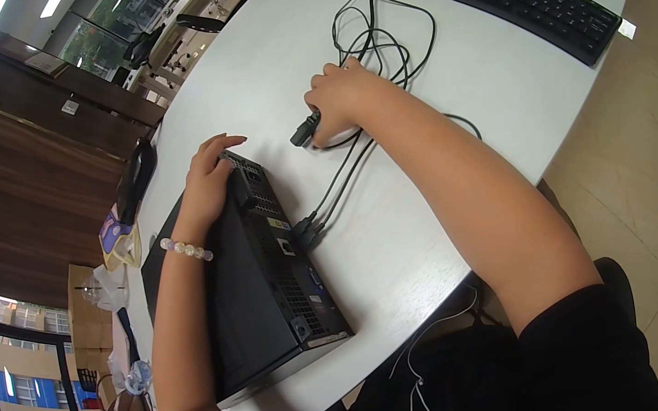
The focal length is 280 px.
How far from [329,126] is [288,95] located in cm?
21.4

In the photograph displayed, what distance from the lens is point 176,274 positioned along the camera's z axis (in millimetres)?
260

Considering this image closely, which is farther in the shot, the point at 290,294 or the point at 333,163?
the point at 333,163

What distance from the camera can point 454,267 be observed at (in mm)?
248

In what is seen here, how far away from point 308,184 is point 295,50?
311mm

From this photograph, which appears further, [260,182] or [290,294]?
[260,182]

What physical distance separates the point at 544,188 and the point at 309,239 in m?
0.470

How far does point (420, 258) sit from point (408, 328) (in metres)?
0.074

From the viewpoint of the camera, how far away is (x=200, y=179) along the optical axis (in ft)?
0.961

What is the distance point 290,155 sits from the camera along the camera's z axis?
0.408m

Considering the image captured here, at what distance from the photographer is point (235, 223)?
11.60 inches

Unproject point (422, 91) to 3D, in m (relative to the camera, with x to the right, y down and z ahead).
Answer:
(0.110, -0.140, 0.311)

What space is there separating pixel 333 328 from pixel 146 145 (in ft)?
2.726

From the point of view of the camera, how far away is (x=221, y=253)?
0.295 metres

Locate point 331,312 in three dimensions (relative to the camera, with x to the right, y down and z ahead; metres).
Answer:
(0.001, 0.115, 0.289)

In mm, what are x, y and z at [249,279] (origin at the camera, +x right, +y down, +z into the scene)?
(-80, 72, 264)

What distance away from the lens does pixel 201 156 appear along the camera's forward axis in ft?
1.028

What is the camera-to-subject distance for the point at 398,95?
0.773 feet

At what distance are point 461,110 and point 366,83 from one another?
0.112 meters

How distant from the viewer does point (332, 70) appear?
32.5cm
